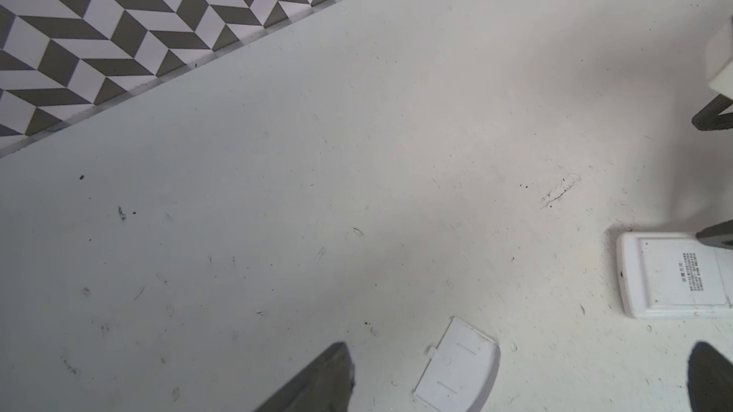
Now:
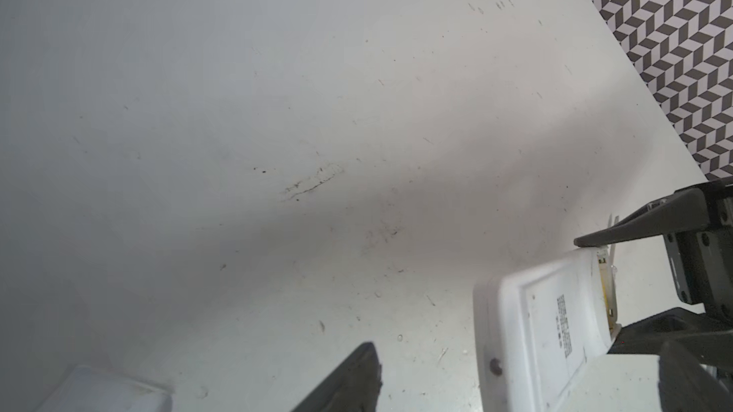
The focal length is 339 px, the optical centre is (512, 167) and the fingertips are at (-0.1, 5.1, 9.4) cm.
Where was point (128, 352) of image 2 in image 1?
[474, 314]
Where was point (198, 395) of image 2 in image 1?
[512, 349]
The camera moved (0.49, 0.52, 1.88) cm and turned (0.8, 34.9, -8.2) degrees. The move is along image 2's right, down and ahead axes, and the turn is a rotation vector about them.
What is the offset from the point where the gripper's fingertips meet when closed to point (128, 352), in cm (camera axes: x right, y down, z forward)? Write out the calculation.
Match in image 1: (474, 314)
Lens distortion: small
Without the rotation = (474, 314) rotated by (-0.8, -34.9, 8.2) degrees = (180, 345)
Disparity in x = 180 - 128 = 52 px
Pixels from centre = 180 - 512 = -332 px
Depth = (focal length * move right - pixels from centre * move ahead) / disparity = (339 * 0.49 - (-332) * 1.88) / 52 = (166.11 - (-624.16)) / 52 = 790.27 / 52 = 15.2 cm
Right of the camera: about -17.4 cm
Down from the camera: about 7.7 cm
Offset = (right, down, depth) - fingertips = (-17.4, 7.7, 15.2) - (-0.1, 5.1, 9.4) = (-17.3, 2.6, 5.8) cm
If I closed now, would that point be between the fingertips? no
